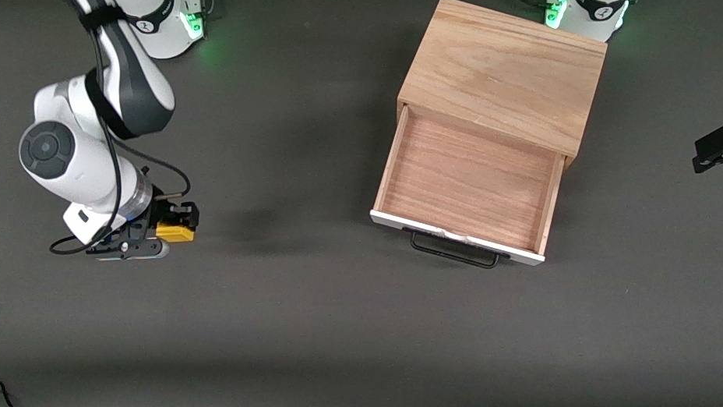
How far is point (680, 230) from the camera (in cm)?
105.7
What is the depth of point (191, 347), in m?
1.019
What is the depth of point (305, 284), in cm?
105.7
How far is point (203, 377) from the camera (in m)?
0.996
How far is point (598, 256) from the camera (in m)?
1.048
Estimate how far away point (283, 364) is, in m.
1.001
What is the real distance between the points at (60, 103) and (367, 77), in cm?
71.9
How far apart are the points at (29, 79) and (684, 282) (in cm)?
156.5
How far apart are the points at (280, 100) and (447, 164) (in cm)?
45.1
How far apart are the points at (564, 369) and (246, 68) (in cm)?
97.3
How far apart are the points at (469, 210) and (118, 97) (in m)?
0.636
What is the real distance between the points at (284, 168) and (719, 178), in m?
0.948
